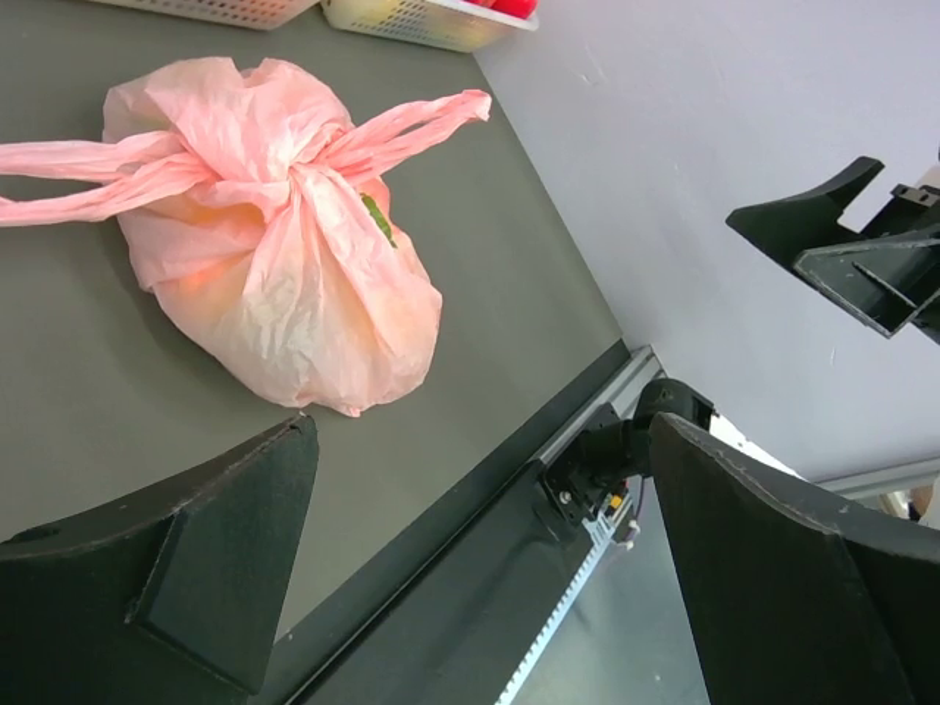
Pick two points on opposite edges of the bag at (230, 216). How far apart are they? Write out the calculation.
Real span: about 17.3 cm
Opposite edges: (210, 352), (253, 69)
Apparent span = sqrt((253 - 210)^2 + (352 - 69)^2) = 286 px
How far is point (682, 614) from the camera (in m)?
0.712
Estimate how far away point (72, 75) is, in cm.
38.8
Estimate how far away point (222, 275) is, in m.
0.336
